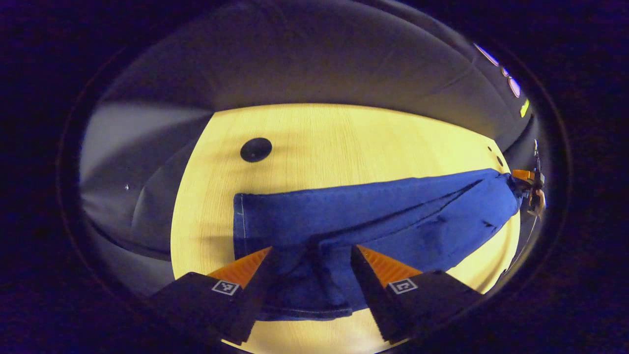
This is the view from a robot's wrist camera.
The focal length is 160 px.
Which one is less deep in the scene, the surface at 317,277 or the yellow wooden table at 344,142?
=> surface at 317,277
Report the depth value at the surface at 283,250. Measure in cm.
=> 17.8
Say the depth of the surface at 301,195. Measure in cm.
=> 21.1
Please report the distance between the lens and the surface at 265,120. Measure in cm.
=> 27.2
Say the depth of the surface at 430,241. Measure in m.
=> 0.182
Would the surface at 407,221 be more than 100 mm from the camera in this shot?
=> yes
